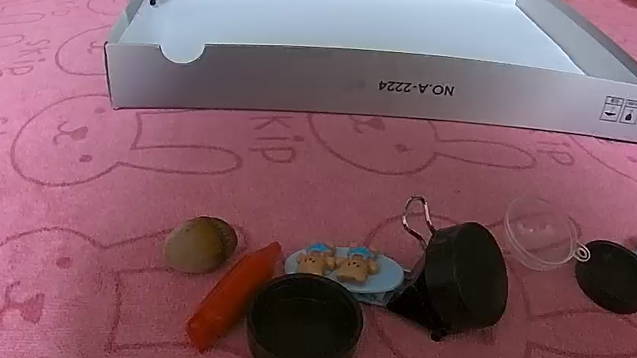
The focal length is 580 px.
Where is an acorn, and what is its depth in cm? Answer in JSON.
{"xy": [200, 243], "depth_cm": 18.8}
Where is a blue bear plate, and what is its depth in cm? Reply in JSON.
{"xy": [342, 265], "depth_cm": 18.4}
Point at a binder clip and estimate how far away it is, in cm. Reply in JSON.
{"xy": [427, 307], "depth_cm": 17.5}
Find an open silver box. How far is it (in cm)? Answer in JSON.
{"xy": [377, 88], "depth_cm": 26.5}
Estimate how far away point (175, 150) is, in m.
0.254
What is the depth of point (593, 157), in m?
0.259
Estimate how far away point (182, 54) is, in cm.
26.2
